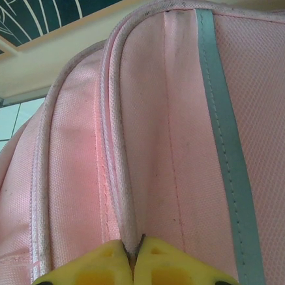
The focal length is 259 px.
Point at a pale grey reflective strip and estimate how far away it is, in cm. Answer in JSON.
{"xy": [225, 130], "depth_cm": 11.6}
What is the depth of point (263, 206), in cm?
10.8
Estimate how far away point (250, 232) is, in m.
0.104
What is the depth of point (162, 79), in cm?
12.8
